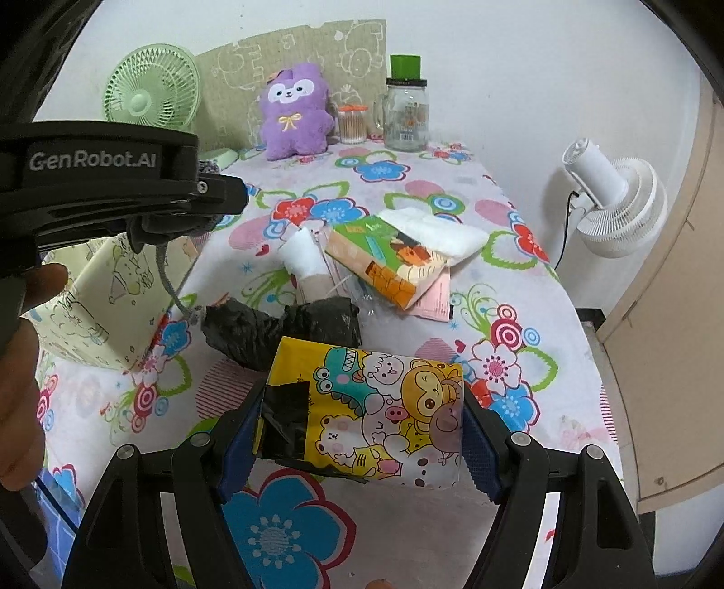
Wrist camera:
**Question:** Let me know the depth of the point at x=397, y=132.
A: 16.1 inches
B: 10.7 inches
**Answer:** A

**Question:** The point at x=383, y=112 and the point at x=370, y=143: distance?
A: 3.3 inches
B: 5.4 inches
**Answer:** A

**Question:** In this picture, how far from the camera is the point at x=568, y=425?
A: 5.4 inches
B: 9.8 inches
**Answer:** A

